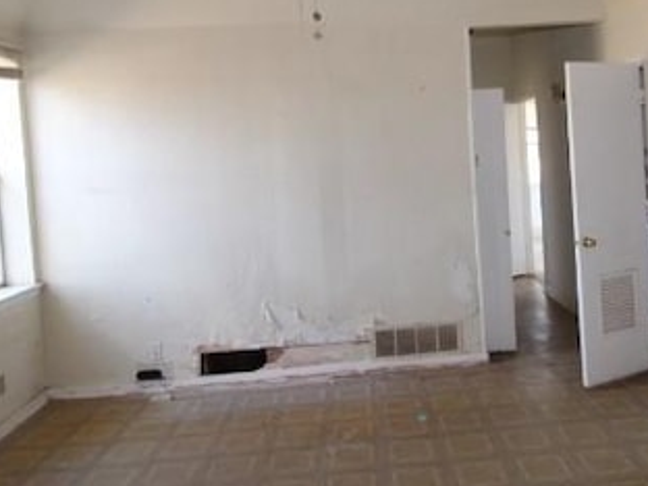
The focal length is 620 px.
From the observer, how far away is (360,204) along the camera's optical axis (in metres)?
4.31

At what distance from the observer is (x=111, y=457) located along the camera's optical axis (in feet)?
11.8

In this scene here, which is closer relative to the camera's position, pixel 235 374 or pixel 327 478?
pixel 327 478

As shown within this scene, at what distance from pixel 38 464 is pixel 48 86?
230 cm

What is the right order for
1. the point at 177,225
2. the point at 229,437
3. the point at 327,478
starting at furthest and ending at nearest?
the point at 177,225 → the point at 229,437 → the point at 327,478

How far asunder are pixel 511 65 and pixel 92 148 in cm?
426

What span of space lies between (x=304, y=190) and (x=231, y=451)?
5.57 ft

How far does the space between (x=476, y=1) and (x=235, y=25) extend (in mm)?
1654

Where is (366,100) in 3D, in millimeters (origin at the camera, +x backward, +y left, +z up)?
(-4208, -304, 1000)

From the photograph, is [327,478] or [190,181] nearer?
[327,478]

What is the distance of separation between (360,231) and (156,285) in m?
1.42

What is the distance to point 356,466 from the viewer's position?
3.21 m

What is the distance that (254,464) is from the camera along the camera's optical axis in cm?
336

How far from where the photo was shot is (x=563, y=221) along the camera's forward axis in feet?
17.2

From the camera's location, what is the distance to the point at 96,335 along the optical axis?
4.46 metres

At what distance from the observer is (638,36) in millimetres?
3625

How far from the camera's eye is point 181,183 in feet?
14.1

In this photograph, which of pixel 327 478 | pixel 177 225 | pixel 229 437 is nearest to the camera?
pixel 327 478

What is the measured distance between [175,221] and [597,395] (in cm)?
292

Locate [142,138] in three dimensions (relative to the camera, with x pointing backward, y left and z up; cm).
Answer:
(-427, 121, 73)

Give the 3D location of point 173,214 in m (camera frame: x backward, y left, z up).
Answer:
(-4.34, 1.00, 0.21)

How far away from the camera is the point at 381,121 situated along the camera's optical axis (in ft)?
13.9
